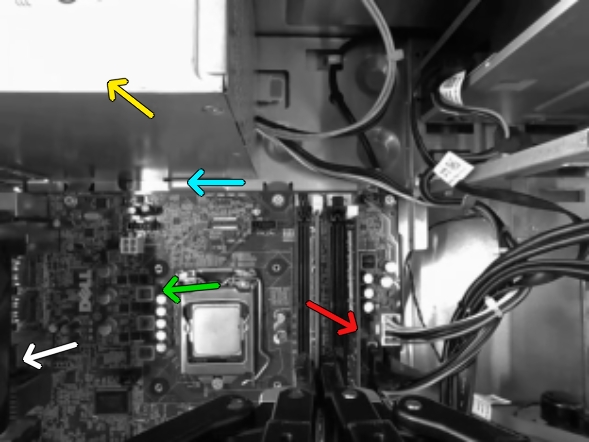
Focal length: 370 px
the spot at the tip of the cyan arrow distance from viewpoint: 24 cm
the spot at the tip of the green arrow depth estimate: 23 cm
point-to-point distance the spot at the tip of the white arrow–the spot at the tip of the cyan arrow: 15 cm
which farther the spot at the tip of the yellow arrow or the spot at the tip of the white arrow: the spot at the tip of the white arrow
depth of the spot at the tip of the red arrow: 22 cm
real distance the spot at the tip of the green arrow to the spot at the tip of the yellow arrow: 16 cm
